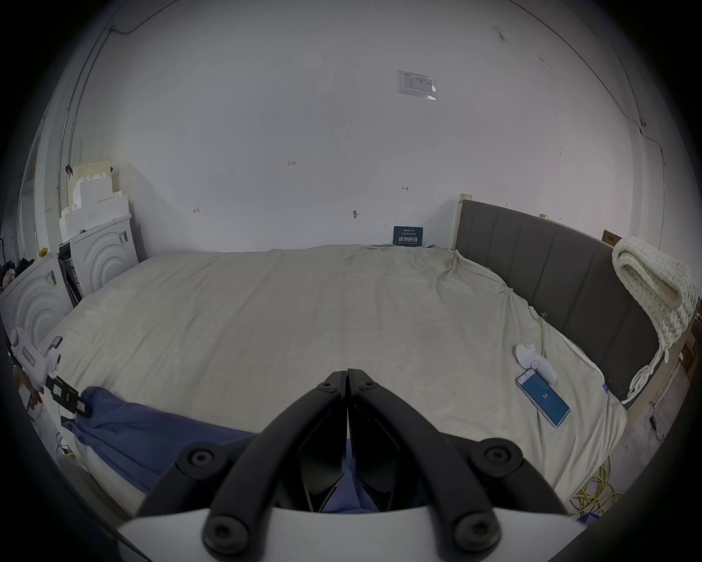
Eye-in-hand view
Q1. From the camera, how far is the point at (374, 211)? [inches] Roughly is fine. Return JSON.
A1. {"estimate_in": 43}

Q2. From the camera, how far is the point at (231, 412)? [inches] Roughly is fine. Return JSON.
A2. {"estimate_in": 11}

Q3. From the camera, how far is the point at (259, 303)? [inches] Roughly is fine. Return JSON.
A3. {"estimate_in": 23}

